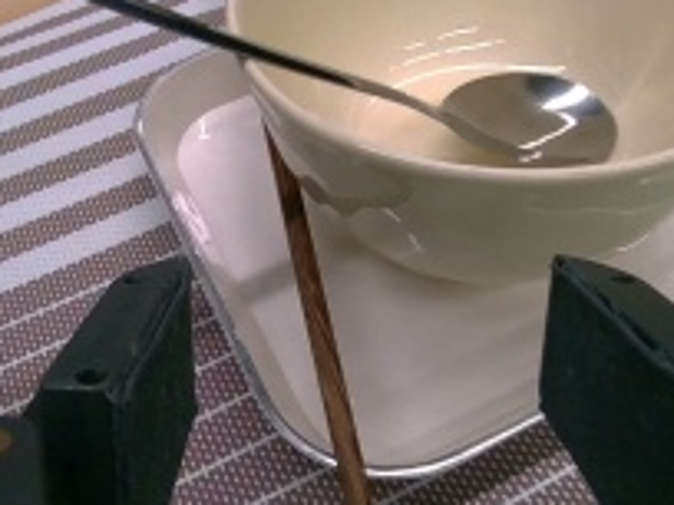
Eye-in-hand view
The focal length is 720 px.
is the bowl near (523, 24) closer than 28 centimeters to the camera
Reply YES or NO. YES
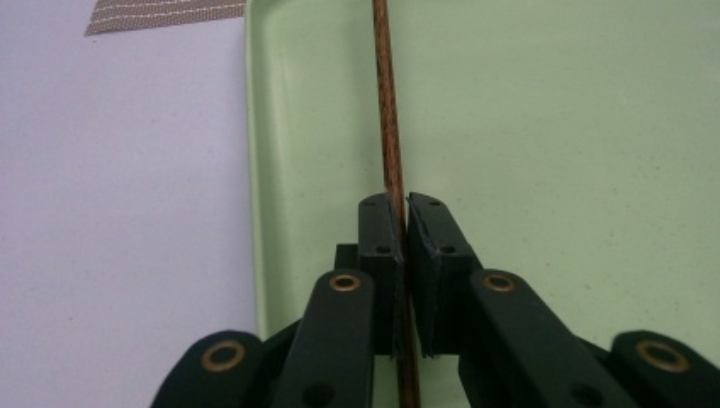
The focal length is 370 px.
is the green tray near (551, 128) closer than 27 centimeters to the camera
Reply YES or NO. YES
